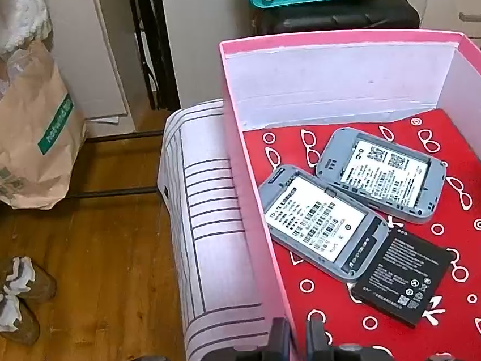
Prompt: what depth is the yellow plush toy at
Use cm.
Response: Not in view.

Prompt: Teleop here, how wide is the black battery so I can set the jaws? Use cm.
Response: 4.8

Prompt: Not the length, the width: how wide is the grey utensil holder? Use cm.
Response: No grey utensil holder in this image.

